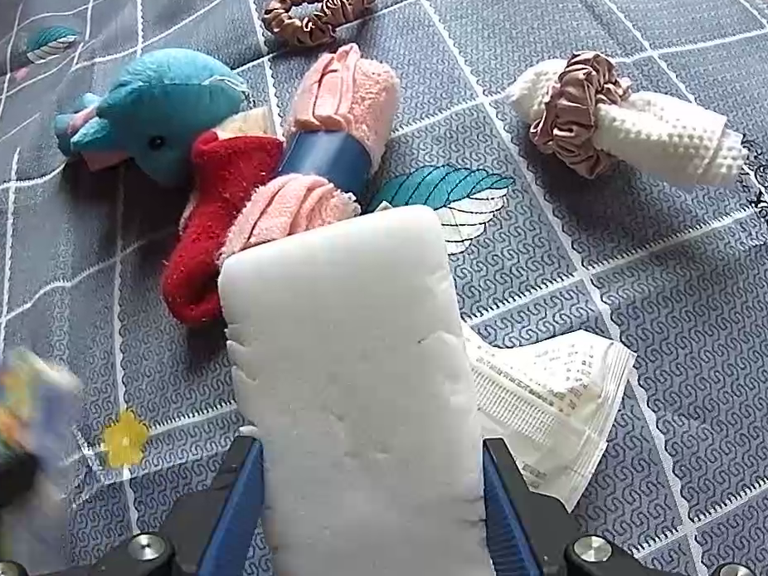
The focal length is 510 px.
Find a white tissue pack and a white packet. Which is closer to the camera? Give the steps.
White tissue pack: at (354, 388), depth: about 11.0 cm
White packet: at (552, 395), depth: about 13.8 cm
Comparison: 11.0 < 13.8
Answer: white tissue pack
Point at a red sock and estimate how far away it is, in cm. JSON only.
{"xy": [235, 167], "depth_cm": 21.8}
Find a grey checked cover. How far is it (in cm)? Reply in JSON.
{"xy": [765, 432], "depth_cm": 14.5}
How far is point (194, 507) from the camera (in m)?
0.091
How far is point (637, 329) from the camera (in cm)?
17.5
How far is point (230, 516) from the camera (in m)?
0.091
